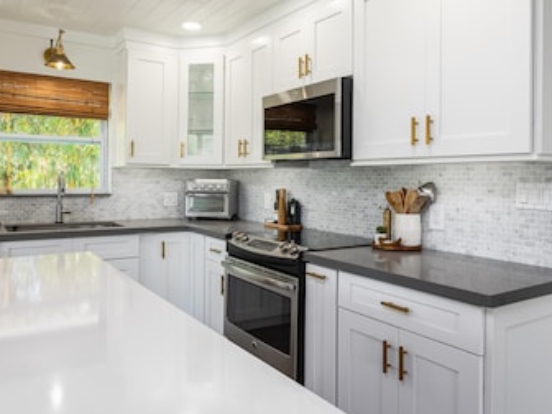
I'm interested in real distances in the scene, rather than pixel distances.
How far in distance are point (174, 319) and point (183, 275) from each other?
2354 mm

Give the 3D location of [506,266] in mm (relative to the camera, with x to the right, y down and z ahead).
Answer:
(944, 243, 2049)

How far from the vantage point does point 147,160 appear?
3654 millimetres

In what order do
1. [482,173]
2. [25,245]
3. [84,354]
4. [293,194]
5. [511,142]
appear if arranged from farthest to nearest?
[293,194], [25,245], [482,173], [511,142], [84,354]

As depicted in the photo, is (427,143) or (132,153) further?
(132,153)

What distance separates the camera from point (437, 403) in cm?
176

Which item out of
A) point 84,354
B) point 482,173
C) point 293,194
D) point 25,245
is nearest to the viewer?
point 84,354

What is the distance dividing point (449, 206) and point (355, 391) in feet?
3.31

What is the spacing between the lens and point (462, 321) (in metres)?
1.66

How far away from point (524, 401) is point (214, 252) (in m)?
2.00

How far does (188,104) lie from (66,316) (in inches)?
110

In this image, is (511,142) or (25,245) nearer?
(511,142)

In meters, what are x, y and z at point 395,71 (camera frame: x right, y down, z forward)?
(0.56, -0.64, 2.29)

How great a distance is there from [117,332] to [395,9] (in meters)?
1.93

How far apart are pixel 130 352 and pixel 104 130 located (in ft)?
10.7

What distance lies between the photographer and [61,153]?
3.72 metres

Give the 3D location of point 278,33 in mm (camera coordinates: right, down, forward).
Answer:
(9, -1119, 3080)

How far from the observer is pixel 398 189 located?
2.70 metres

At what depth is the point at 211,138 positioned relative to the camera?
3741mm

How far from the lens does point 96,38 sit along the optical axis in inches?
148

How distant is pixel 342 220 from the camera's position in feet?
10.1

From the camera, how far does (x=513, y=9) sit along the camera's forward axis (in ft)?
6.00

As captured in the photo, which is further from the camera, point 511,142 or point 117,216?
point 117,216
